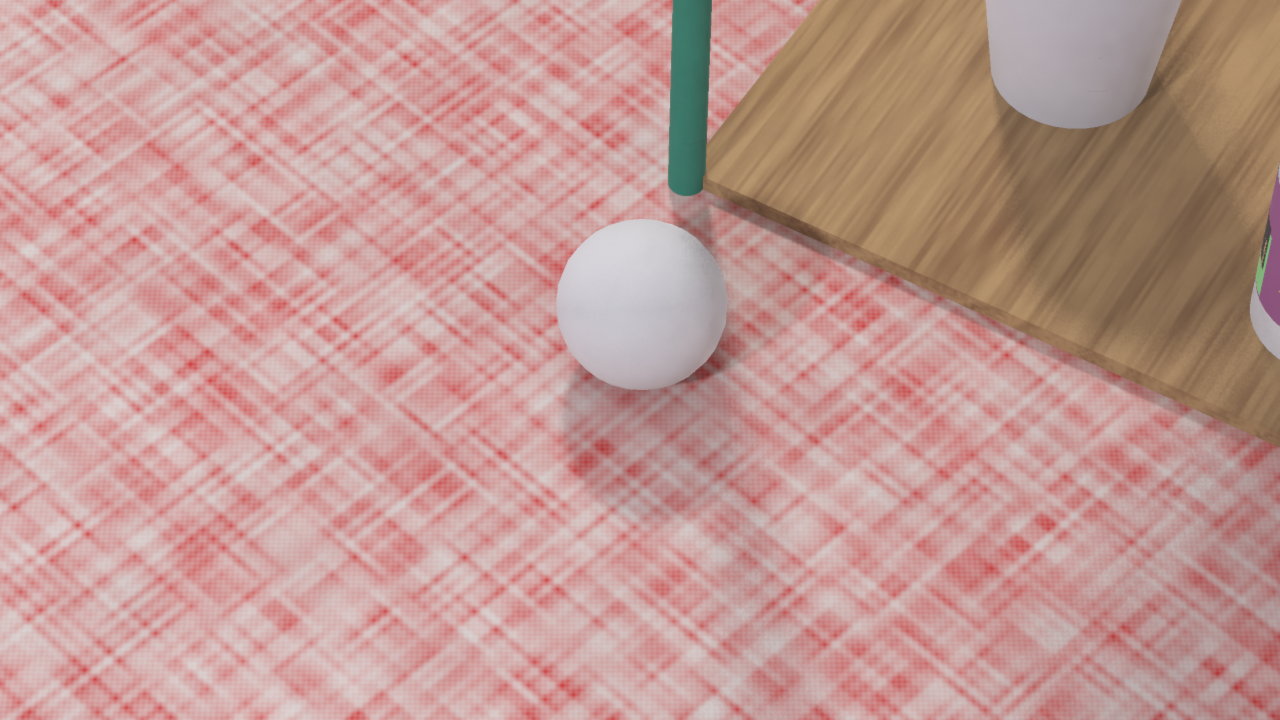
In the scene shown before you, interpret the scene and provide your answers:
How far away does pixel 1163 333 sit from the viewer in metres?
1.306

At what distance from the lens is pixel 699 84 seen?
130.8cm

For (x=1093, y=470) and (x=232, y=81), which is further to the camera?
(x=232, y=81)

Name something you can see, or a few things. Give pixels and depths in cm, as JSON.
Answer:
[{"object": "ball", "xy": [641, 304], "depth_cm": 125.4}]

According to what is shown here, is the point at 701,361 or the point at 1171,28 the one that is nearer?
the point at 701,361

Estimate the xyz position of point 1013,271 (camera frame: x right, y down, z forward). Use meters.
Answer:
(0.128, -0.030, 1.322)

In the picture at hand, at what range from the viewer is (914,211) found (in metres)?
1.339

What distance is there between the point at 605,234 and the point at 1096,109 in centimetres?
19.6

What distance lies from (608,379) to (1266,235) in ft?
0.731

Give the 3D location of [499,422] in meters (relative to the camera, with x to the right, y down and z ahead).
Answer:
(-0.047, 0.021, 1.287)

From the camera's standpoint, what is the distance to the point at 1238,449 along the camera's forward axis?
4.211ft

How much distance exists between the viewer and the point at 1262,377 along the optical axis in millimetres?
1294

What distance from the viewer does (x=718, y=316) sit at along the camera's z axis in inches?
50.01

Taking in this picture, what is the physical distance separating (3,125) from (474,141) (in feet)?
0.547

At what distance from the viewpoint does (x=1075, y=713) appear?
1217mm

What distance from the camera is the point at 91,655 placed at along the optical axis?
1226 millimetres

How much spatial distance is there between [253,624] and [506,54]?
0.262 meters
